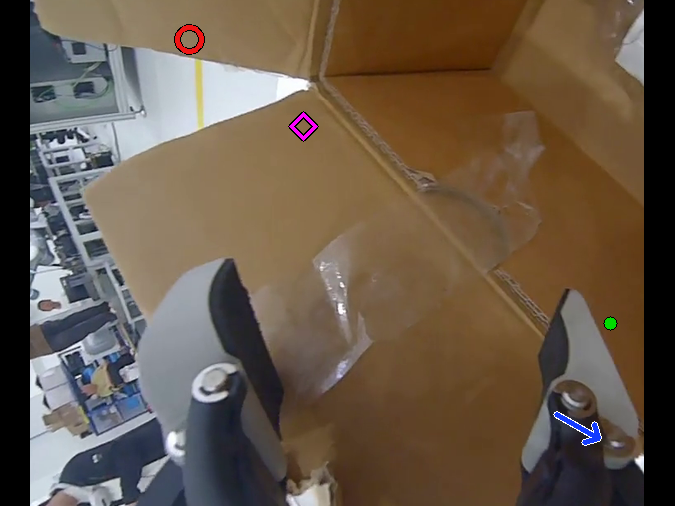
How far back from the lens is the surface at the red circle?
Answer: 0.205 m
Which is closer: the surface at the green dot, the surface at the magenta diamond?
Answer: the surface at the green dot
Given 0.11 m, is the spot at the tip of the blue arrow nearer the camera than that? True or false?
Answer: true
